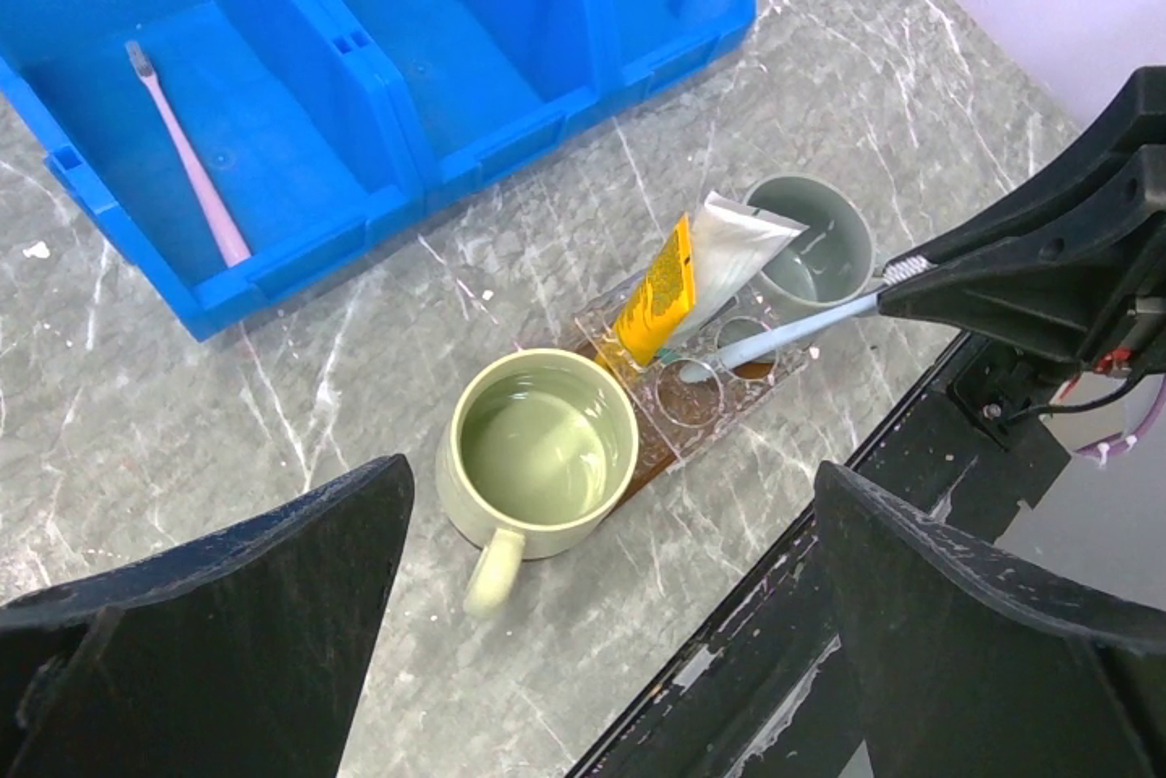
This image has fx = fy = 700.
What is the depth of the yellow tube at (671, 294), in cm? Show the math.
True span: about 2.9 cm
Endpoints: (644, 277), (692, 308)
Span in the image = sqrt((692 - 644)^2 + (308 - 277)^2) = 57 px
Depth = focal length * true span / span in the image = 700 * 2.9 / 57 = 35.6 cm
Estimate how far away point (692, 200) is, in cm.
54.3
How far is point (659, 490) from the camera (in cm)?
46.5
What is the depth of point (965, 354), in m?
0.566
